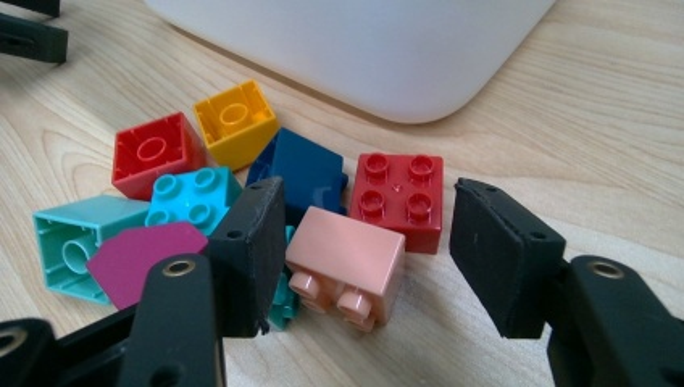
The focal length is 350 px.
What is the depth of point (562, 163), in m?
0.144
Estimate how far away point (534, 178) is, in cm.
14.2
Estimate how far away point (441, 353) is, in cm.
11.2
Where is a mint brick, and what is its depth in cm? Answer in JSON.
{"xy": [70, 242], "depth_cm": 12.8}
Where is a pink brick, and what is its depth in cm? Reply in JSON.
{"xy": [347, 270], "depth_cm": 9.8}
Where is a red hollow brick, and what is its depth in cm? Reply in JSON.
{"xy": [155, 152], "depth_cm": 15.8}
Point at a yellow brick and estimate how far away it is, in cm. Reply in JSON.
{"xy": [237, 121], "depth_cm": 15.3}
